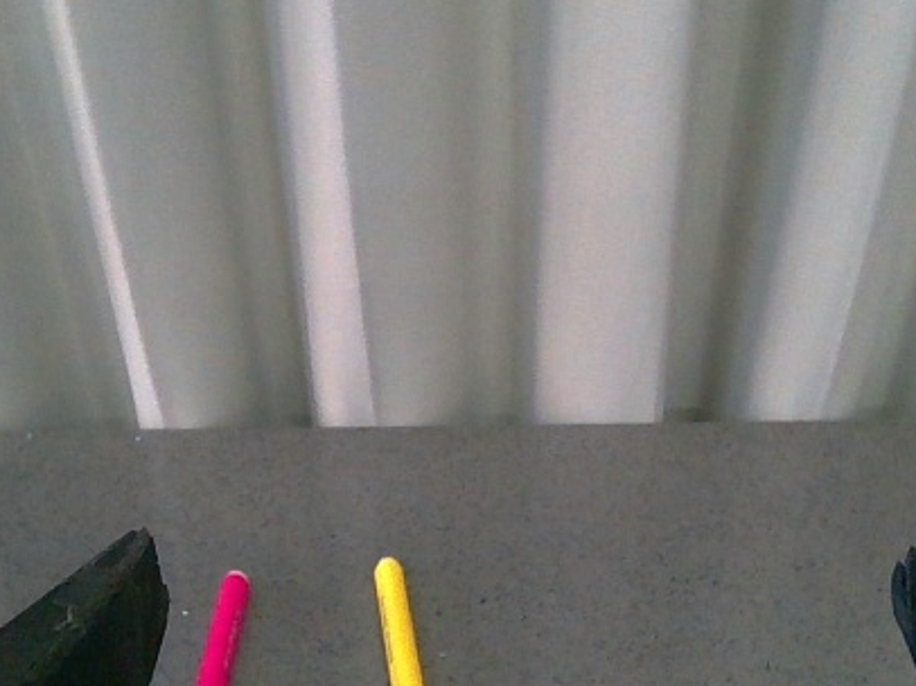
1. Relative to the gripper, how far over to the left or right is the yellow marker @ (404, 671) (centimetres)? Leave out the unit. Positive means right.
-2.8
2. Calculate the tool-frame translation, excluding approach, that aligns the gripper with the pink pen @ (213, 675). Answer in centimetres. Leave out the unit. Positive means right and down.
(-12.3, 28.9)
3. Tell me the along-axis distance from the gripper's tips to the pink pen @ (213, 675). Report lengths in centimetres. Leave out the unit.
23.0
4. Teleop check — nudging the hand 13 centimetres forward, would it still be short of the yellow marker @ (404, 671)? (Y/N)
Y
